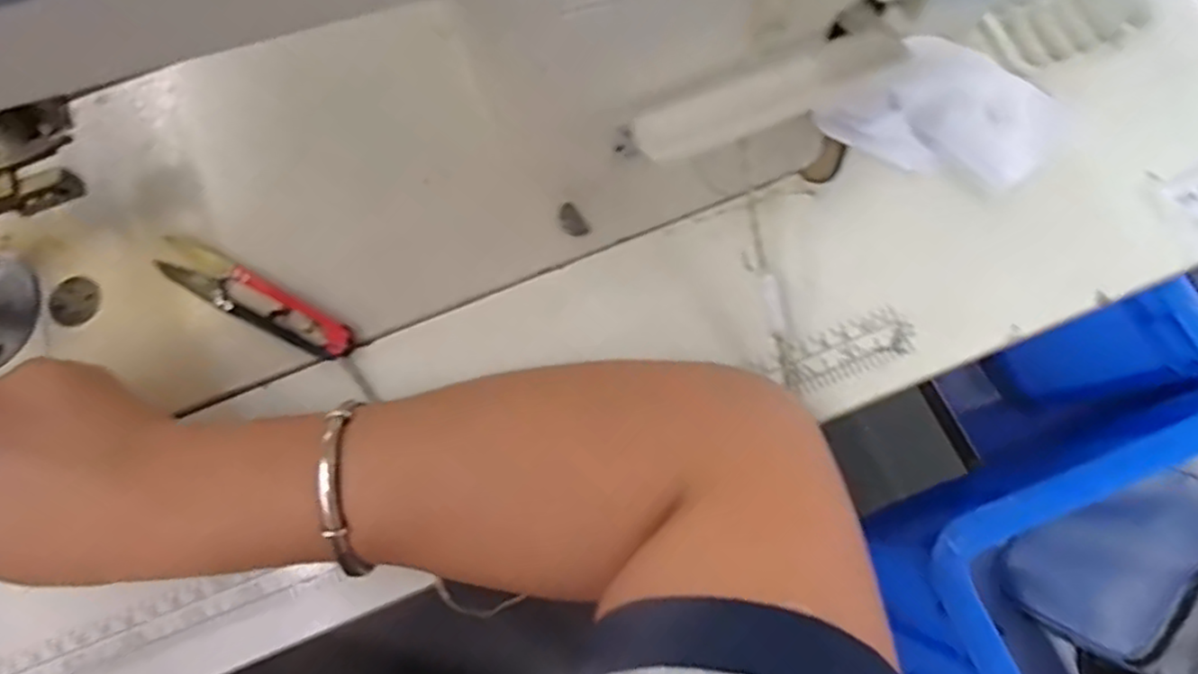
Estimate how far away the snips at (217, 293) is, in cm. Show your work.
Edges: (163, 239), (353, 349)
Real size ≈ 10.1 cm
Apparent size = √((353 − 163)² + (349 − 239)²) = 220 px
Focal length ≈ 680 px
Depth = focal length × real size ÷ apparent size = 680 × 10.1 ÷ 220 = 31.2 cm
